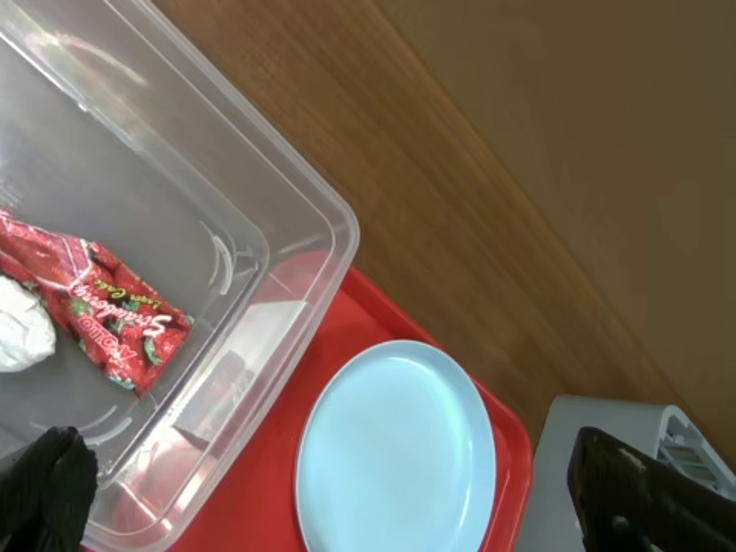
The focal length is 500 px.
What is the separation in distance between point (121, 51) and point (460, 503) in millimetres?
395

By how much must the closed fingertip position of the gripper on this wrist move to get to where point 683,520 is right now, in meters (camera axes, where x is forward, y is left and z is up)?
(-0.027, -0.049, 0.002)

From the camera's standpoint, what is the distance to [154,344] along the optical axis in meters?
0.272

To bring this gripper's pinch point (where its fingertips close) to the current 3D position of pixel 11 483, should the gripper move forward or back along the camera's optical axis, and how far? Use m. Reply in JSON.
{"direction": "back", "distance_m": 0.026}

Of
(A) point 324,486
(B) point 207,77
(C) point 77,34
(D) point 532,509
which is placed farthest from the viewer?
(D) point 532,509

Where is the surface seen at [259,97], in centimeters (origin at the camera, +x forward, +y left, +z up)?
(36.5, 8.1, 13.3)

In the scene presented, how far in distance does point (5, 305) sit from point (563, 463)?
1.462 ft

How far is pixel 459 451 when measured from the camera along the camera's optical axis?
1.362ft

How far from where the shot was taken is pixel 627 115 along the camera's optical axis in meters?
0.443

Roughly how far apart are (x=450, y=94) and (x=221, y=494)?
407 mm

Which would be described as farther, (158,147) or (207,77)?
(158,147)

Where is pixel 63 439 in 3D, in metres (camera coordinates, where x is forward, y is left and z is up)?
(0.083, 0.053, -0.029)

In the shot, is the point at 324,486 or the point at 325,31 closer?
the point at 324,486

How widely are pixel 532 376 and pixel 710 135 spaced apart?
0.841 ft

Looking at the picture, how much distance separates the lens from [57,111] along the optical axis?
27.3 centimetres

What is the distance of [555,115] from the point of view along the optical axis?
0.470 metres

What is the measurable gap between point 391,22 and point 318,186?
0.940ft

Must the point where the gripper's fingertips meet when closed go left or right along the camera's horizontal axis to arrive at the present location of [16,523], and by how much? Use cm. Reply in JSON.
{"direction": "left", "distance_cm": 4.5}

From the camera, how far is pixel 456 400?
41.7 cm

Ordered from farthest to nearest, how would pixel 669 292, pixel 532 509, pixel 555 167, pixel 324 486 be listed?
1. pixel 669 292
2. pixel 555 167
3. pixel 532 509
4. pixel 324 486

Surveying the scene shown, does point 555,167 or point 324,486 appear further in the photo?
point 555,167

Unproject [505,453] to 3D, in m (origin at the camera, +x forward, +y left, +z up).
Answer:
(0.448, -0.120, -0.157)

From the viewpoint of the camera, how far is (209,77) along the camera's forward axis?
0.229m

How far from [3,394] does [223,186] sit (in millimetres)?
167

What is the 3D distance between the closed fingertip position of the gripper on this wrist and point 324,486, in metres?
0.264

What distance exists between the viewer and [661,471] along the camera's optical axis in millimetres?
76

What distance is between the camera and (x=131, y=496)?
24.1 centimetres
